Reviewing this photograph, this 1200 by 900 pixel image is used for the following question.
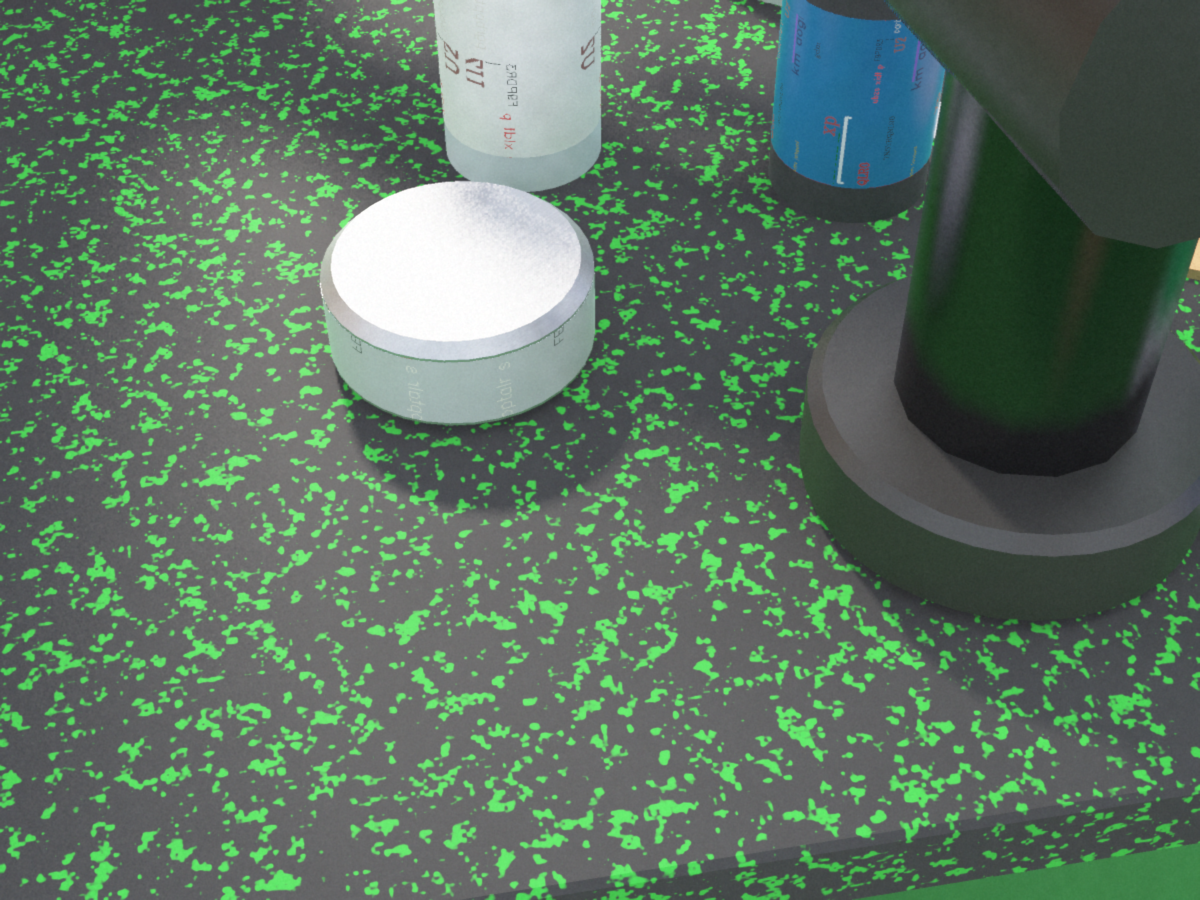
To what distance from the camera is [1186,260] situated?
41.5cm

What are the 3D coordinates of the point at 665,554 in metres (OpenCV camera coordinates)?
(0.019, 0.030, 0.478)

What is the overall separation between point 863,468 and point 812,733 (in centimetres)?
7.3

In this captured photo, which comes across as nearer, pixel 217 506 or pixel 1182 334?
pixel 217 506

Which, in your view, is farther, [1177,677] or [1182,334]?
[1182,334]

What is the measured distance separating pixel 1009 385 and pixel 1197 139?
92 millimetres

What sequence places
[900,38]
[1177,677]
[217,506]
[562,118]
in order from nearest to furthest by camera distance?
[1177,677] → [217,506] → [900,38] → [562,118]

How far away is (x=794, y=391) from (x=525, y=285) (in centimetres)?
9.1

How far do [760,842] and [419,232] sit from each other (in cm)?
22.1

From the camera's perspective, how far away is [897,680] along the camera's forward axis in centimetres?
44.7

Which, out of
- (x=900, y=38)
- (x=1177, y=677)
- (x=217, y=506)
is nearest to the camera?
(x=1177, y=677)

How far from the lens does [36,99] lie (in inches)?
25.08

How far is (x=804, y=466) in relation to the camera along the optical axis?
0.489m

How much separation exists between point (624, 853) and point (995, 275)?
0.553 feet

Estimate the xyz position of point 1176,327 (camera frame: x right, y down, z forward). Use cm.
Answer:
(18.8, -4.0, 54.5)

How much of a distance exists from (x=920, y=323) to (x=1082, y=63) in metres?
0.125

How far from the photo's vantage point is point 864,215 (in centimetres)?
58.1

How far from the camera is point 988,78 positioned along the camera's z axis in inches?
14.26

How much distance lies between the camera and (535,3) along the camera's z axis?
542mm

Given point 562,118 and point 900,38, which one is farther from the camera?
point 562,118

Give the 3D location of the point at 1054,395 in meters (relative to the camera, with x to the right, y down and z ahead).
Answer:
(0.117, -0.014, 0.429)

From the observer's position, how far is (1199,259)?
56.2 centimetres

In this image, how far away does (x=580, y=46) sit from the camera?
0.564 metres
